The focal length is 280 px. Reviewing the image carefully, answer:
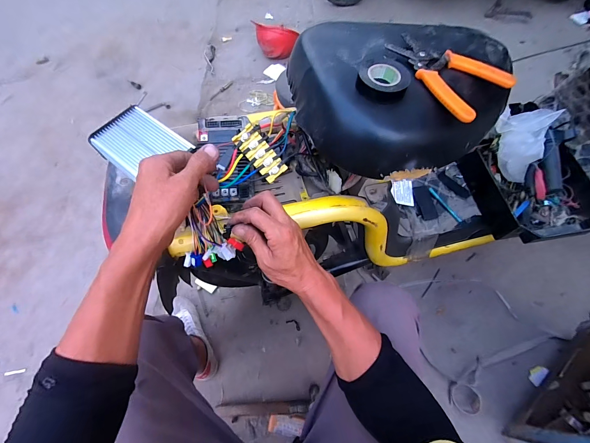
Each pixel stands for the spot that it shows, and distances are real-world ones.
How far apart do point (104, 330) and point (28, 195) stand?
1.251 m

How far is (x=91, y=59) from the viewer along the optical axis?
1549mm

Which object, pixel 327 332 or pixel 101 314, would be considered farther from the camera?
pixel 327 332

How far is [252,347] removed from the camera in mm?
889

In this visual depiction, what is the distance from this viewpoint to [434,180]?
68.2cm

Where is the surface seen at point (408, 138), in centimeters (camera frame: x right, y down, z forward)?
(13.3, -9.7, 33.4)

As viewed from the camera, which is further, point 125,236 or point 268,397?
point 268,397

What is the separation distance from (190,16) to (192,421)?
203.1 cm

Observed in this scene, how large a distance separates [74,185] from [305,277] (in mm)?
1221

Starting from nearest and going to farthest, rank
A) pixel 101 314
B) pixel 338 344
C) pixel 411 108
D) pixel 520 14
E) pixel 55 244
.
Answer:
pixel 101 314
pixel 411 108
pixel 338 344
pixel 55 244
pixel 520 14

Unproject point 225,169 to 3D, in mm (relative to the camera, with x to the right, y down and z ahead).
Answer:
(-100, -75, 409)

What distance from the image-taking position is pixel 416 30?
405mm

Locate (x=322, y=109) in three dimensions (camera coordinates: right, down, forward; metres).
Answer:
(0.034, -0.140, 0.357)

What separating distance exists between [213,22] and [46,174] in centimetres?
121.6

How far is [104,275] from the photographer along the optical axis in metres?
0.277

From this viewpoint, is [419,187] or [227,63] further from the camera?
[227,63]

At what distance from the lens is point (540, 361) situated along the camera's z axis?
80.0 cm

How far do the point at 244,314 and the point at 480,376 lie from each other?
0.704 metres

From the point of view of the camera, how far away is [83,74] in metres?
1.492

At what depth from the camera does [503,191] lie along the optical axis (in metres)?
0.619

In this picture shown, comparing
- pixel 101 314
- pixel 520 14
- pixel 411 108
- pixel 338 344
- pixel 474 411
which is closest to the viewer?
pixel 101 314

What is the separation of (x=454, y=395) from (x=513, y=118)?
0.718m

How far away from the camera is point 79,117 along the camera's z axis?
1.317 meters
